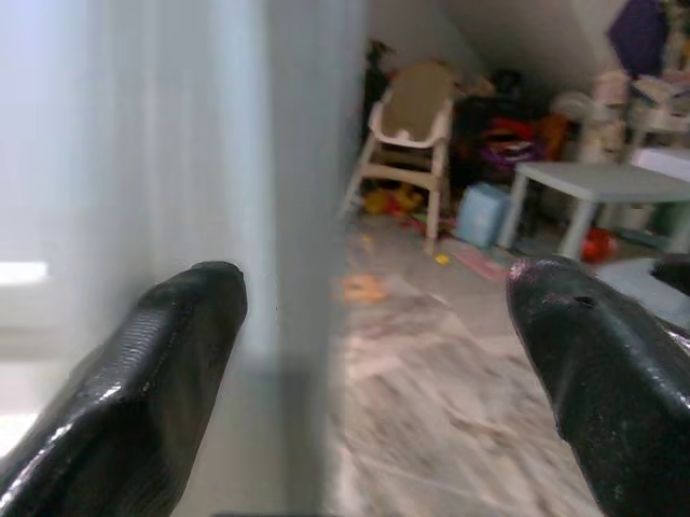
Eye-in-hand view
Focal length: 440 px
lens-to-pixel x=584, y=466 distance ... 78 mm
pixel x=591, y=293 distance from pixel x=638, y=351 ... 15 mm
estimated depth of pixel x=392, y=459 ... 1073 mm
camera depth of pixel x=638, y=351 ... 64 mm
